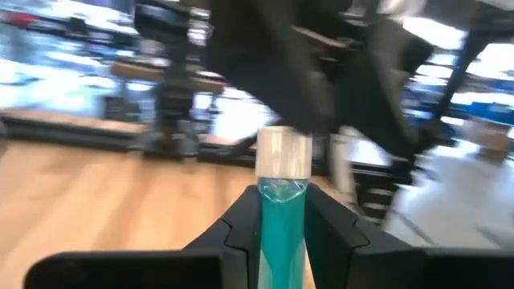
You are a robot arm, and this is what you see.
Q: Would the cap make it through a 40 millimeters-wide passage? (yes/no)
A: Yes.
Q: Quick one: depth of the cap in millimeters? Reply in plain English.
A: The distance between the camera and the cap comes out to 93 millimeters.
